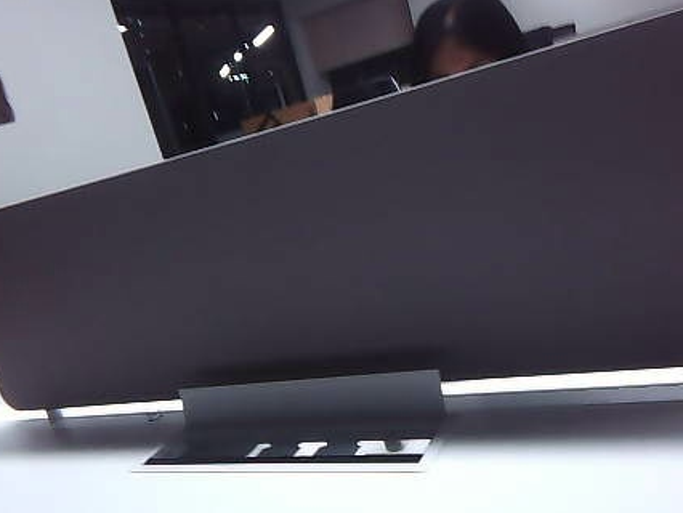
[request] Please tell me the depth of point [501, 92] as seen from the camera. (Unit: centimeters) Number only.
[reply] 67.3
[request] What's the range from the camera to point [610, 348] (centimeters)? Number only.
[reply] 70.2
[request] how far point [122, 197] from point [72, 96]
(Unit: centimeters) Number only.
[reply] 270.1
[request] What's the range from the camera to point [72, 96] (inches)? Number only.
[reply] 131.7
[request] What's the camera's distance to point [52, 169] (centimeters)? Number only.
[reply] 329.2
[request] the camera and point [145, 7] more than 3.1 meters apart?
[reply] Yes
